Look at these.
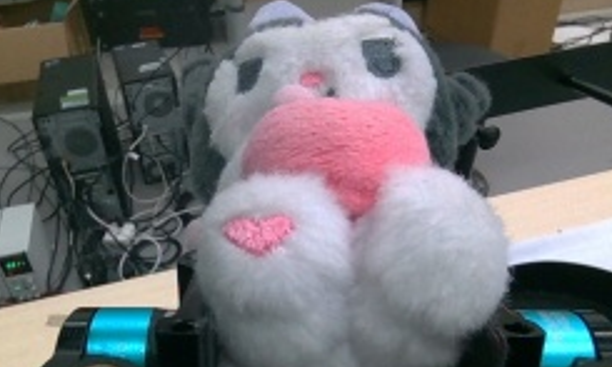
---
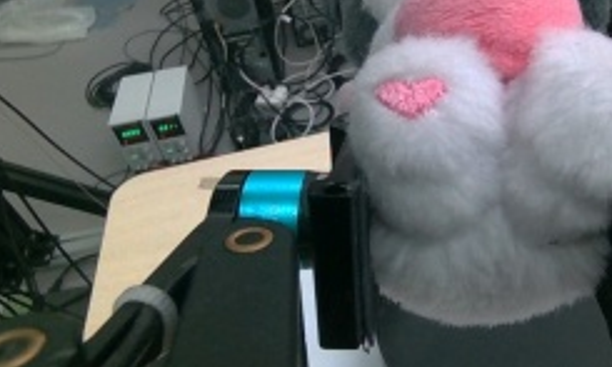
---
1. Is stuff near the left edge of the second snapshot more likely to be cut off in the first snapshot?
yes
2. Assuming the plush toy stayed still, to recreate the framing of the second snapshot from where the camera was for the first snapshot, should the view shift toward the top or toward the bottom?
toward the bottom
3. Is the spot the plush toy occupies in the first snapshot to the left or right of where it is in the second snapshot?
left
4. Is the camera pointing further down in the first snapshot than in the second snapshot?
no
